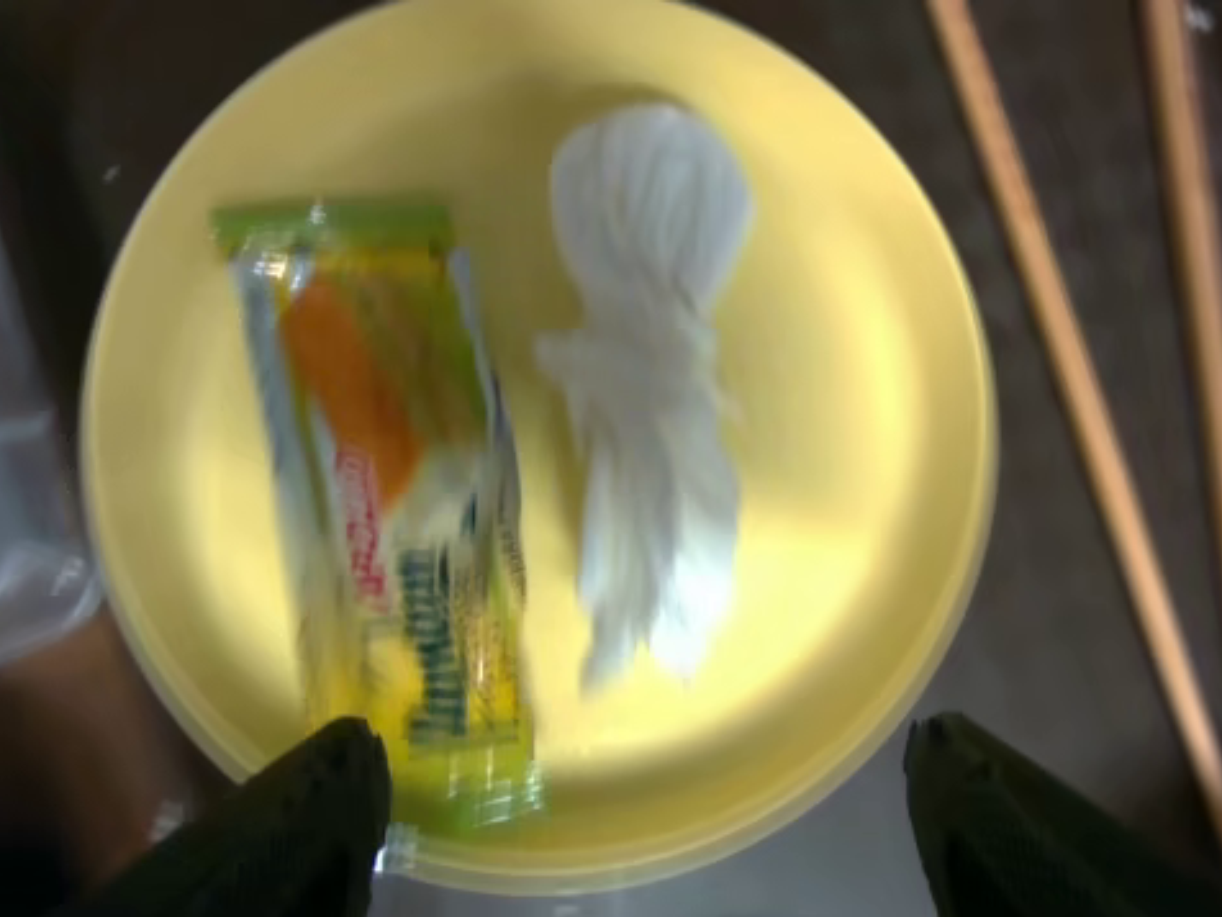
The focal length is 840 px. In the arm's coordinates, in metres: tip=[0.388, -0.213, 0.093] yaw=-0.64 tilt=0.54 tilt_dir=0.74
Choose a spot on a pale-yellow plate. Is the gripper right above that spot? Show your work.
Pale-yellow plate: at (432, 98)
Going straight down, the gripper lands at: (590, 644)
Gap right in the picture ≈ -0.037 m
Gap up in the picture ≈ 0.118 m
Picture right, in the arm's axes = (cos(yaw), sin(yaw)) = (cos(-0.64), sin(-0.64)) = (0.802, -0.597)
Picture up, in the arm's axes = (-sin(yaw), cos(yaw)) = (0.597, 0.802)
Move = gap right × picture right + gap up × picture up = -0.037 × (0.802, -0.597) + 0.118 × (0.597, 0.802) = (0.041, 0.117) m
New position = tip + move = (0.388, -0.213) + (0.041, 0.117) = (0.429, -0.096) m
Length of the move = √(0.041² + 0.117²) = 0.124 m
Lined up (within 0.02 m)? 0.124 ≥ 0.02, so no
